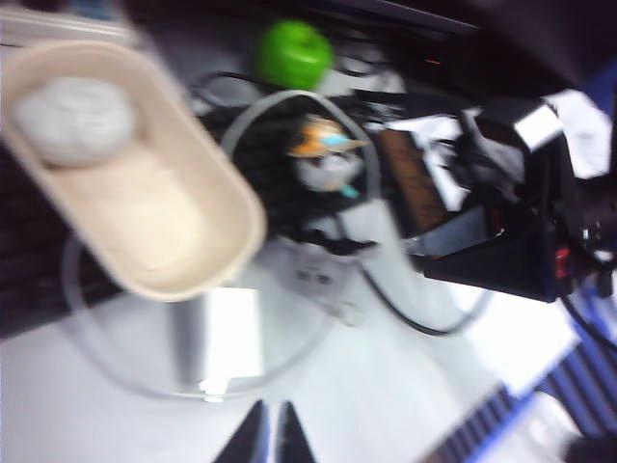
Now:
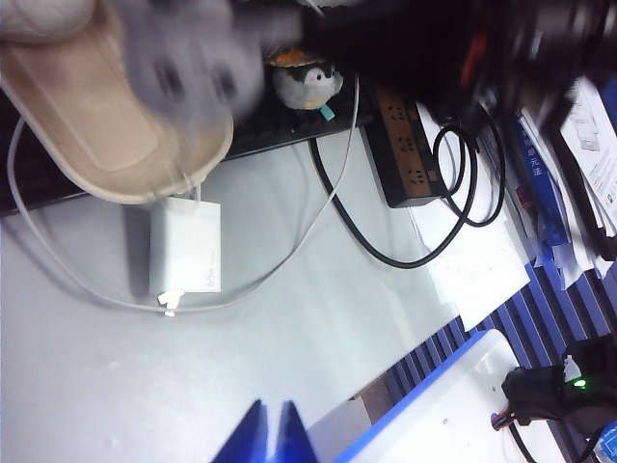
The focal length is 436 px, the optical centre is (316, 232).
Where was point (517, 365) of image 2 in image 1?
[578, 433]
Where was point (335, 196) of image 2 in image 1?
[365, 267]
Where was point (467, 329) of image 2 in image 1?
[516, 396]
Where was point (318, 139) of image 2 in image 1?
[343, 214]
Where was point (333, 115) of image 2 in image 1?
[356, 193]
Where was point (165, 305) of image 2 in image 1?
[205, 391]
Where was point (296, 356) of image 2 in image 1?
[339, 436]
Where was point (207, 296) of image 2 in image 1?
[252, 380]
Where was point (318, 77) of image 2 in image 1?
[338, 163]
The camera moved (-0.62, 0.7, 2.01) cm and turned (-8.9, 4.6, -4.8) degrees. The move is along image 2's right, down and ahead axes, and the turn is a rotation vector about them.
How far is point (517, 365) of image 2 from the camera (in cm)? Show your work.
Match in image 1: (578, 433)
Lens distortion: small
Without the rotation = (578, 433) rotated by (8.9, -4.6, 4.8) degrees = (506, 367)
Shift in x = 506 - 517 = -11 px
Pixels from centre = 506 - 316 = 190 px
Depth = (focal length * move right - pixels from centre * move ahead) / shift = (436 * (-0.62) - 190 * 2.01) / (-11) = (-270.32 - 381.9) / (-11) = -652.22 / (-11) = 59.3 cm
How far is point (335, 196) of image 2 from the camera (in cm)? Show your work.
Match in image 1: (365, 267)
Lens distortion: small
Without the rotation = (365, 267) rotated by (8.9, -4.6, 4.8) degrees = (329, 202)
Shift in x = 329 - 335 = -6 px, too small to triangulate
Estimated depth: about 46.7 cm
